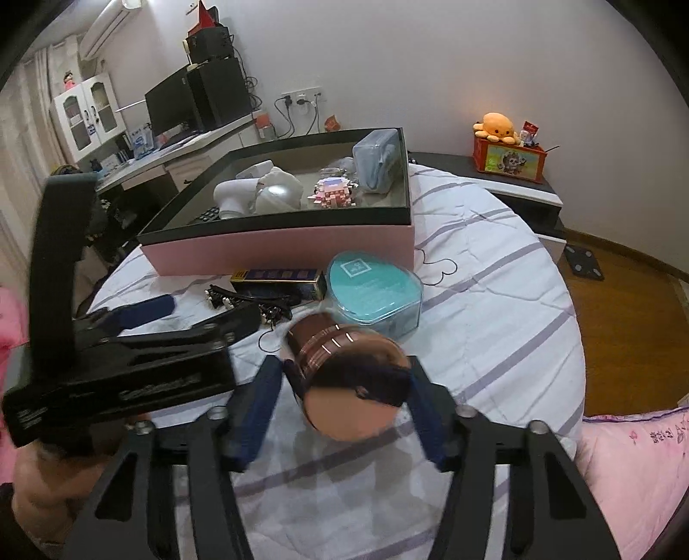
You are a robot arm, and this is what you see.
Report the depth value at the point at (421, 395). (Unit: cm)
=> About 8.4cm.
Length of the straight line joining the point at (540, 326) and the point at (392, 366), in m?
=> Best guess: 0.132m.
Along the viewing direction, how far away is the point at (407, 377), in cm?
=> 9.8cm or so.
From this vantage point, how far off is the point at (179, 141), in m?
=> It's 1.150m away.
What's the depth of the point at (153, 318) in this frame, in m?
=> The camera is 0.179m from the point at (153, 318).
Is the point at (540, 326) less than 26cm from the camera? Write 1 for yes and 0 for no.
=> 1
